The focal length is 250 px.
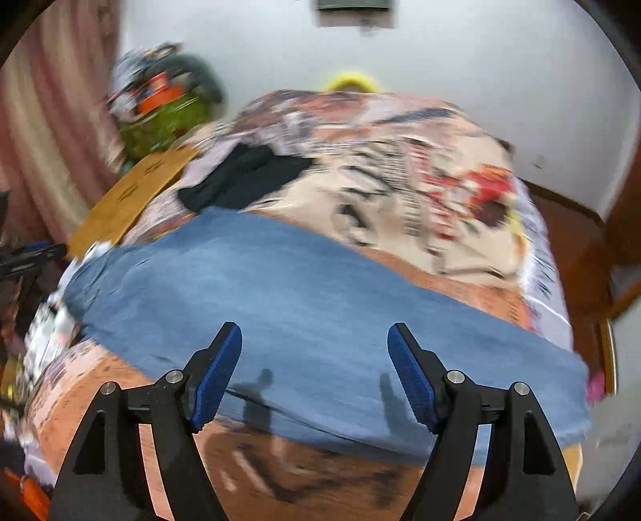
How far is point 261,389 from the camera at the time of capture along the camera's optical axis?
0.496 ft

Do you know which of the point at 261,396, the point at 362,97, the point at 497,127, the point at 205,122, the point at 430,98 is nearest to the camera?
the point at 261,396

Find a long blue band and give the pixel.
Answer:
[301, 289]

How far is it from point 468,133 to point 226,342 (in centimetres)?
58.4

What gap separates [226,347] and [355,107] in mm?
690

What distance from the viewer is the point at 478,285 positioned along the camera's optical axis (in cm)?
26.6

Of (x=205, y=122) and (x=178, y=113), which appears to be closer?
(x=178, y=113)

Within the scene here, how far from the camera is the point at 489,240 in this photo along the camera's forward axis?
315 millimetres

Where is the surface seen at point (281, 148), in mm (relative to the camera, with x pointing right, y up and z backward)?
(-82, 302, -584)

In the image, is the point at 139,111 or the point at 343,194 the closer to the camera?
the point at 343,194

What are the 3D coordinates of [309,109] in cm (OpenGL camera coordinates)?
(-1.0, 43.8, -59.2)

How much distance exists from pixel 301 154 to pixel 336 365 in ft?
1.741

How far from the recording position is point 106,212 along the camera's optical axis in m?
0.567

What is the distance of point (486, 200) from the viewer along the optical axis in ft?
1.117

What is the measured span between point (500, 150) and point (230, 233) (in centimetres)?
55.0

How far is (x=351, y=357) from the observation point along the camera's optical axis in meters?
0.177

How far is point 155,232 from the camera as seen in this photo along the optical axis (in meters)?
0.419

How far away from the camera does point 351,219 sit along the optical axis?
31.8cm
